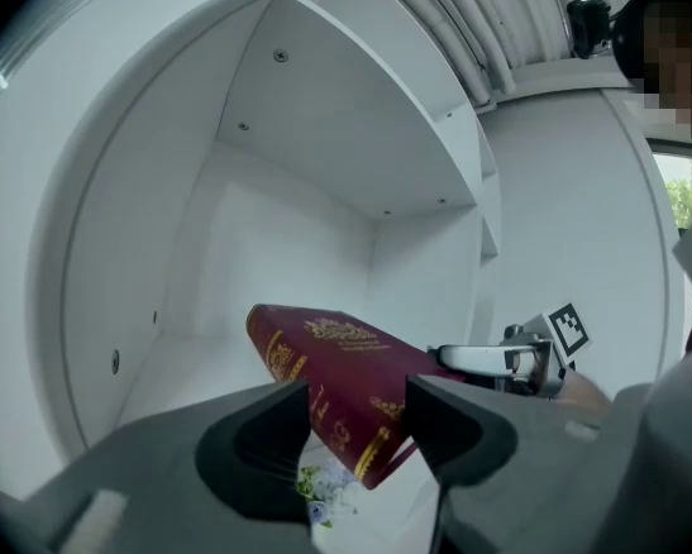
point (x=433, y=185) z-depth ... 27.6 cm
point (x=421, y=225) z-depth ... 37.3 cm
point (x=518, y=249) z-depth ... 63.7 cm
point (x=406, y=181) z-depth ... 28.4 cm
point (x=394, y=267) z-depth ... 40.9 cm
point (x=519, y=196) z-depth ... 65.4 cm
